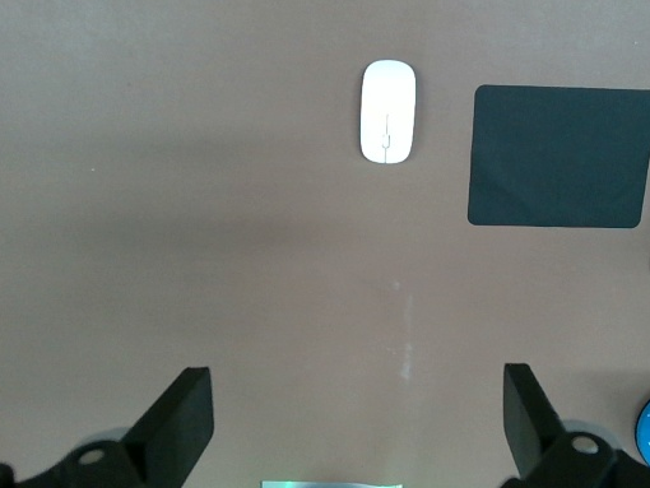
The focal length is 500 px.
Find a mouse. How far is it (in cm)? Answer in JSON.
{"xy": [389, 83], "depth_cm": 53.8}
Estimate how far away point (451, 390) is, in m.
0.640
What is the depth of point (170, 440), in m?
0.122
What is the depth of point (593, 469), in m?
0.096
